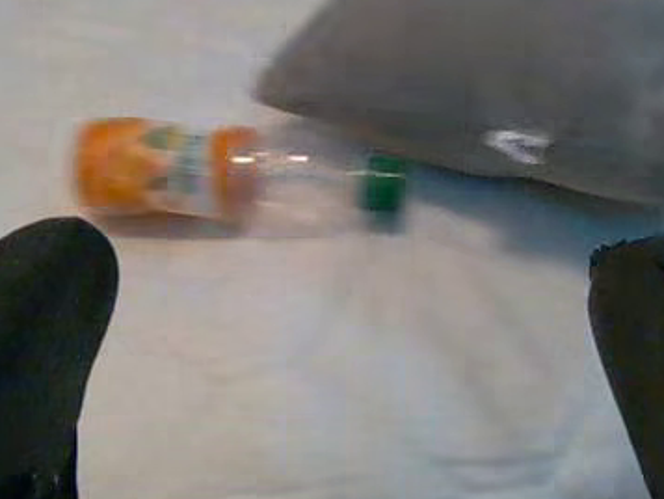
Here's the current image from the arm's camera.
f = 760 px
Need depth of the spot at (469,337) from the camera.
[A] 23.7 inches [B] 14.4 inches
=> B
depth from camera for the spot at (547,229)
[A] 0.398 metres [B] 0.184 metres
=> A
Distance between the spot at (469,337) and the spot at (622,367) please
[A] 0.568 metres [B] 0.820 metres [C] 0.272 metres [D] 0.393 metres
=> C
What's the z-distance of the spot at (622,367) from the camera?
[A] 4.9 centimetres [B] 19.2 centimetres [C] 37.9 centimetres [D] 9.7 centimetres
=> D
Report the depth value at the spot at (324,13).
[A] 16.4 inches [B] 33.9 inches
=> A
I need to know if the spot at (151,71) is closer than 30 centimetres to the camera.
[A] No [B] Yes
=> A
